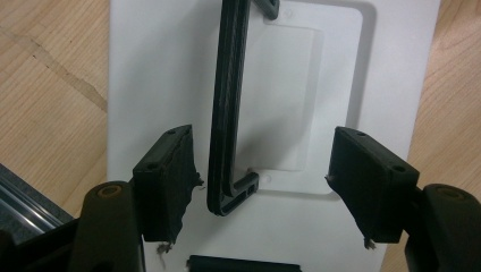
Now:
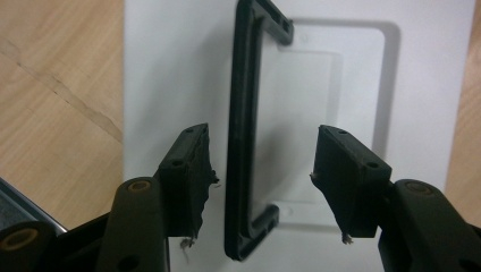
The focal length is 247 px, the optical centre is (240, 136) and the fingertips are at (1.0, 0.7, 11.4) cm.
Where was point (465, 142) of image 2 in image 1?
[427, 121]
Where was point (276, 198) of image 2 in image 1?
[256, 166]
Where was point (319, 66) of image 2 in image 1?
[301, 40]
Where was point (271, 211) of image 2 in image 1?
[252, 177]
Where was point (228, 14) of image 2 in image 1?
out of view
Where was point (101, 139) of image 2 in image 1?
[83, 107]
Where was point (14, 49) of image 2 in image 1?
out of view
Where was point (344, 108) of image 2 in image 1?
[322, 83]
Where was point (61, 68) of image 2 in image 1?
[41, 31]
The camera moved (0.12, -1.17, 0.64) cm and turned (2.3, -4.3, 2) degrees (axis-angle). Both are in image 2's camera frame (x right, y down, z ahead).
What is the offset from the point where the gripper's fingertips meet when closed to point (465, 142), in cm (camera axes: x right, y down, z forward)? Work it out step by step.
In image 1: (427, 121)
Lens distortion: small
Without the rotation = (427, 121) rotated by (-2.3, 4.3, -2) degrees = (457, 123)
Shift in y = 123 - 142 = -19 px
Pixels from centre = 123 - 136 = -13 px
Depth = (focal length * move down - pixels from centre * move ahead) / shift = (247 * (-1.17) - (-13) * 0.64) / (-19) = (-288.99 - (-8.32)) / (-19) = -280.67 / (-19) = 14.8 cm
Right of the camera = (x - centre x) * depth / focal length = (465 - 240) * 14.8 / 247 = 13.5 cm
Down from the camera = (y - centre y) * depth / focal length = (142 - 136) * 14.8 / 247 = 0.4 cm
From the fingertips = (right, down, depth) - fingertips = (13.5, 0.4, 14.8) - (1.0, 0.7, 11.4) = (12.5, -0.3, 3.4) cm
Between the fingers? no
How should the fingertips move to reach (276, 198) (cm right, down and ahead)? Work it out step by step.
In image 1: (256, 166)
Lens distortion: small
Without the rotation = (256, 166) rotated by (-2.3, 4.3, -2) degrees = (276, 175)
Shift in y = 175 - 198 = -23 px
Pixels from centre = 175 - 136 = 39 px
Depth = (focal length * move down - pixels from centre * move ahead) / shift = (247 * (-1.17) - 39 * 0.64) / (-23) = (-288.99 - 24.96) / (-23) = -313.95 / (-23) = 13.7 cm
Right of the camera = (x - centre x) * depth / focal length = (276 - 240) * 13.7 / 247 = 2.0 cm
Down from the camera = (y - centre y) * depth / focal length = (198 - 136) * 13.7 / 247 = 3.4 cm
From the fingertips = (right, down, depth) - fingertips = (2.0, 3.4, 13.7) - (1.0, 0.7, 11.4) = (1.0, 2.7, 2.3) cm
Between the fingers? no
